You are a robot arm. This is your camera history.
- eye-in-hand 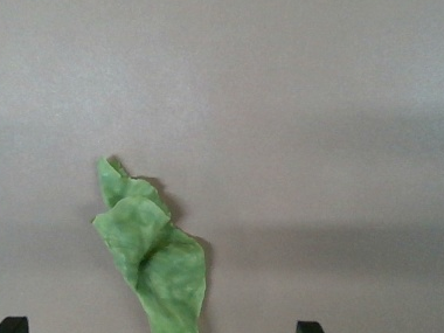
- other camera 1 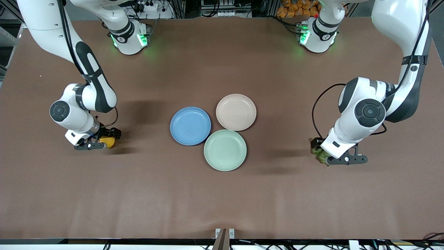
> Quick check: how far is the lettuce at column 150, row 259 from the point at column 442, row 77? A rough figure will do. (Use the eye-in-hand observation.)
9 inches
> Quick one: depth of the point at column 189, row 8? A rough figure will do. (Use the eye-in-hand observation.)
12 inches
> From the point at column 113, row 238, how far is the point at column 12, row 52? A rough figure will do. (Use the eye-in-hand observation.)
6 inches
